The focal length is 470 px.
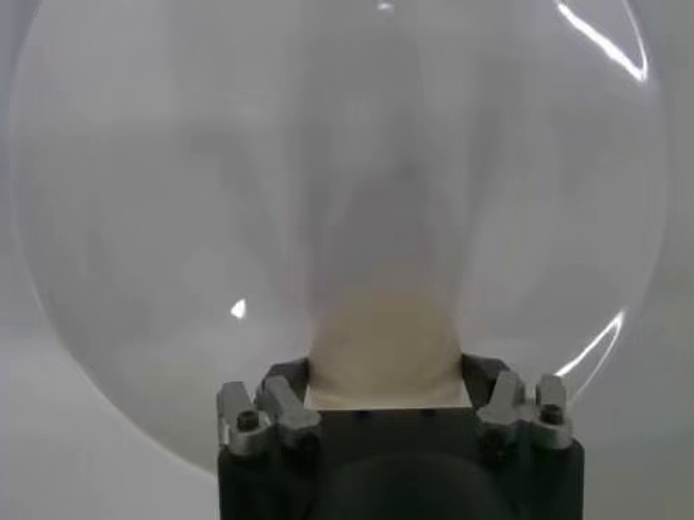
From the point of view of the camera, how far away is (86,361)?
0.749ft

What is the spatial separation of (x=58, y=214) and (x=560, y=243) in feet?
0.838

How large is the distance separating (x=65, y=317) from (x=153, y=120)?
101 millimetres

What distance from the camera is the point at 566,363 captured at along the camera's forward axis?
26.1 centimetres

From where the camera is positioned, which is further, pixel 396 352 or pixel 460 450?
pixel 396 352

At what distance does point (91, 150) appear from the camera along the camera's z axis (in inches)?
8.71

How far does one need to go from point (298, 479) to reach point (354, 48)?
20.1cm

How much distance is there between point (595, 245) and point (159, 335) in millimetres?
241

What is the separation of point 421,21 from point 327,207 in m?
0.107

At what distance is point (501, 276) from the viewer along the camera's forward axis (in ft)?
0.850

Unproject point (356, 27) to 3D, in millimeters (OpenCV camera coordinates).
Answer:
(5, -118, 237)

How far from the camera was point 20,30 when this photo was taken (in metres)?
0.227

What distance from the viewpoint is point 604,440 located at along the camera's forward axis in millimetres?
279

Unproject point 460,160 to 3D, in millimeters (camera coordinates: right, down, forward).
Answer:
(62, -54, 250)

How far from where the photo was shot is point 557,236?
0.257 meters

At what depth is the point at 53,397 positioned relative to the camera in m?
0.243

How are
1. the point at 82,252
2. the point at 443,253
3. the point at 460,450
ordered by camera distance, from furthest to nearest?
1. the point at 443,253
2. the point at 82,252
3. the point at 460,450

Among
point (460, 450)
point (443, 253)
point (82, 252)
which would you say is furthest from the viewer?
point (443, 253)

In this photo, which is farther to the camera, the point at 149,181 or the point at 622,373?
the point at 622,373

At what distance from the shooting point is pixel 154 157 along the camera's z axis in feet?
0.760

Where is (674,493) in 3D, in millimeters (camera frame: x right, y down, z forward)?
(216, 154, 288)

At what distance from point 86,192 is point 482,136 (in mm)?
199
